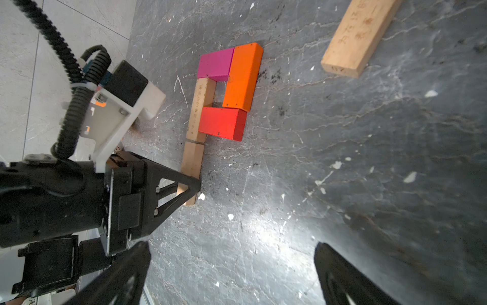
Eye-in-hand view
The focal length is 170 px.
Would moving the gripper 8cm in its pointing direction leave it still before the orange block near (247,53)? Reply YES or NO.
YES
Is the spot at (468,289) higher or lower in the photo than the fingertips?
lower
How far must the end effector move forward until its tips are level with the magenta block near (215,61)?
16.6cm
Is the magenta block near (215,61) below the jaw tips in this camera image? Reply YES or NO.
NO
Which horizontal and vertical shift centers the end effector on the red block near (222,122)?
left: 1.5cm, up: 3.2cm
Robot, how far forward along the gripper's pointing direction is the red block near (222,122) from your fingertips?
11.9cm
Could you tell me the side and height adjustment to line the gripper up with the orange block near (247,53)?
right: 1.2cm, up: 9.4cm
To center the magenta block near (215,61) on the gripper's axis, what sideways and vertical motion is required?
left: 2.5cm, up: 8.7cm
